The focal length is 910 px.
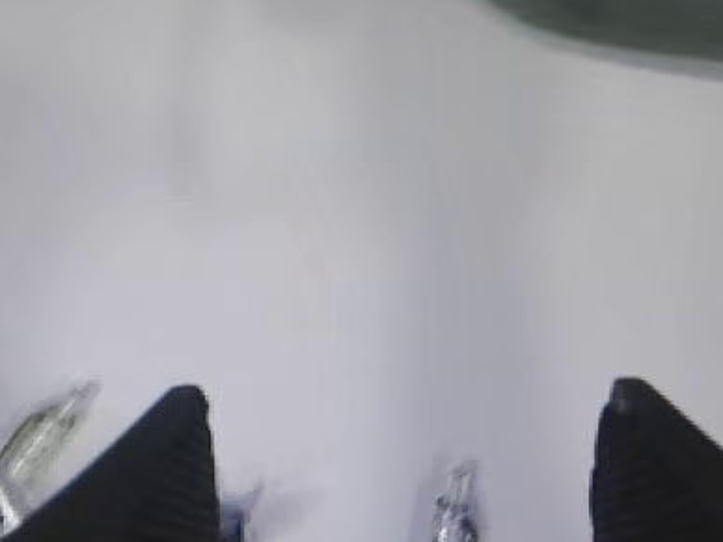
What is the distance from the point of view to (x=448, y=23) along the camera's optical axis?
0.300 m

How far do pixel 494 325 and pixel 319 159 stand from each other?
8.3cm

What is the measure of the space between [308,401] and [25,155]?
0.137 m

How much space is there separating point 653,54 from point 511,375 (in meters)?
0.115

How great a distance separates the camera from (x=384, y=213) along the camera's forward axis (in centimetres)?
31.2

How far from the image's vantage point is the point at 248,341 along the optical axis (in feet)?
1.078

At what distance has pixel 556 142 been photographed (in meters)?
0.296

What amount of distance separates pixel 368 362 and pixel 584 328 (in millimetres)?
75

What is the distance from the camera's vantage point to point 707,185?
0.287m

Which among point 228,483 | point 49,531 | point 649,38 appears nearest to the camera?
point 49,531

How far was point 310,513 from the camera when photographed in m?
0.330

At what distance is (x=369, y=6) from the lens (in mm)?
305

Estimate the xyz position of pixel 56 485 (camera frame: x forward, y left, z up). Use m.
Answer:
(0.353, 0.112, -0.079)

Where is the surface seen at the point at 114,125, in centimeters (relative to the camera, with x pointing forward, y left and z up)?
(33.1, 8.8, 5.2)

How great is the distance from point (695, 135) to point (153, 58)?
18.7 cm

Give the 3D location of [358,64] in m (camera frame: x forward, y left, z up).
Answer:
(0.308, 0.001, 0.070)

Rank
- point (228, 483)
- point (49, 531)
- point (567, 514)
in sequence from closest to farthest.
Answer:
point (49, 531), point (567, 514), point (228, 483)

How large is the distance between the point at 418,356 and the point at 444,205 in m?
0.053

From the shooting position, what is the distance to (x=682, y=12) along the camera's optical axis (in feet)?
0.925

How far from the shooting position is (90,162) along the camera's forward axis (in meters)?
0.334

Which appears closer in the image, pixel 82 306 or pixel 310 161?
pixel 310 161

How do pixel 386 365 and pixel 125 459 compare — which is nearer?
pixel 125 459

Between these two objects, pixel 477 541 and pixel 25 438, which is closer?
pixel 477 541
